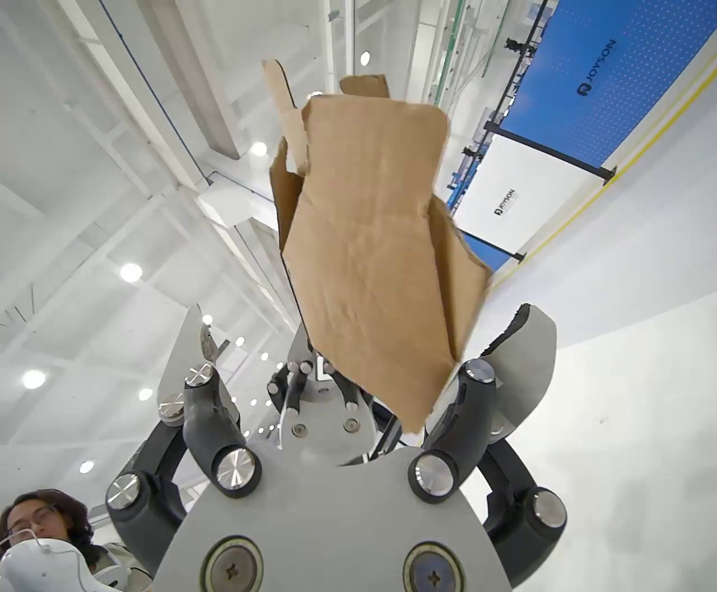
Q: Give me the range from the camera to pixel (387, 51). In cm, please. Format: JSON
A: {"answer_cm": 444.3}
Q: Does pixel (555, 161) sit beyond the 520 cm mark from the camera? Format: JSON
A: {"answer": false}
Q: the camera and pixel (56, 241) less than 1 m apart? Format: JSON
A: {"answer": false}
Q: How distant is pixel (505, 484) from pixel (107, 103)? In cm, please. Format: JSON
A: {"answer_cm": 377.8}
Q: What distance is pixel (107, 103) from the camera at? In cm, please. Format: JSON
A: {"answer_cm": 241.4}
